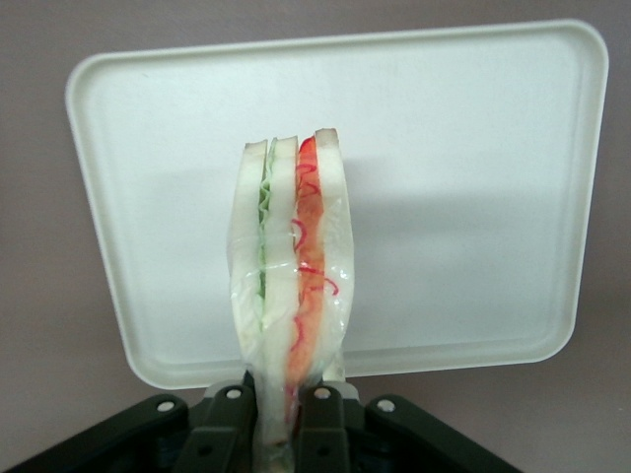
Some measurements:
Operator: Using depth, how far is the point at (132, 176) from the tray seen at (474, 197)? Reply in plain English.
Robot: The tray seen at (474, 197) lies at a distance from the point at (132, 176) of about 264mm.
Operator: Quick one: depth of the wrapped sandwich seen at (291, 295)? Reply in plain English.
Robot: The picture puts the wrapped sandwich seen at (291, 295) at a depth of 137mm.
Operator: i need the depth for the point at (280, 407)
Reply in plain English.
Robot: Looking through the camera, the point at (280, 407) is about 122mm away.
